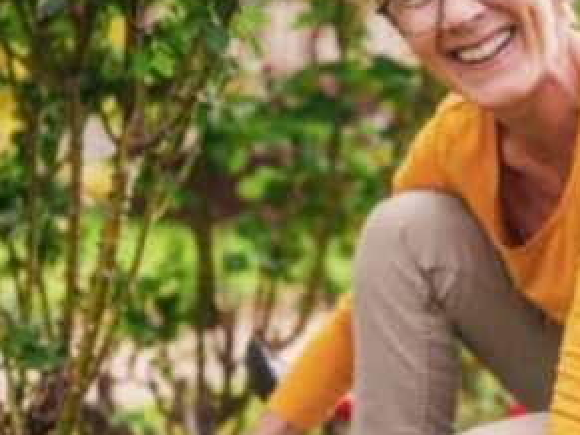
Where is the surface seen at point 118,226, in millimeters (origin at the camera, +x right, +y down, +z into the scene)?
(-267, 15, 2374)

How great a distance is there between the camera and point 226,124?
2.92m

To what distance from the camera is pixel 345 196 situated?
3313 millimetres

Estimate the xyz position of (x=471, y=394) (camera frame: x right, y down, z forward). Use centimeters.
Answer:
(46, 45, 380)

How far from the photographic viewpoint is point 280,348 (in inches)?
124

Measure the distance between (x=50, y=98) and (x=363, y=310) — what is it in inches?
27.2

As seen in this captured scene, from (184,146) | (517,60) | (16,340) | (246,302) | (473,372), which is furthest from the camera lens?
(246,302)

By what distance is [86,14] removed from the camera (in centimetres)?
237

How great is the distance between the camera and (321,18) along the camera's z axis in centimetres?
307

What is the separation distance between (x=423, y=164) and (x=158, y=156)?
0.45 meters

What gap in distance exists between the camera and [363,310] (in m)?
2.32

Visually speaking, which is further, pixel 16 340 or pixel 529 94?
pixel 16 340

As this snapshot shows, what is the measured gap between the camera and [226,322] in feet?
10.3

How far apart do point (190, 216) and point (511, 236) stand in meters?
1.14

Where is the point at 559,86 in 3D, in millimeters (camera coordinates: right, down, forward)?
(368, -179, 2045)

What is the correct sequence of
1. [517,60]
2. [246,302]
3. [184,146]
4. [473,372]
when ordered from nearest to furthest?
[517,60] < [184,146] < [473,372] < [246,302]

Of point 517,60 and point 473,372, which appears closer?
point 517,60

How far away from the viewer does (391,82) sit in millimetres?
3084

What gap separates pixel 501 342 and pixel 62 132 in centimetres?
91

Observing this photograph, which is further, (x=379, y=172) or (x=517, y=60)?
(x=379, y=172)

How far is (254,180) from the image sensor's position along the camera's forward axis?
317 cm

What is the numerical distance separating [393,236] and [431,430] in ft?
1.01

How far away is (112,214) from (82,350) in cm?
23
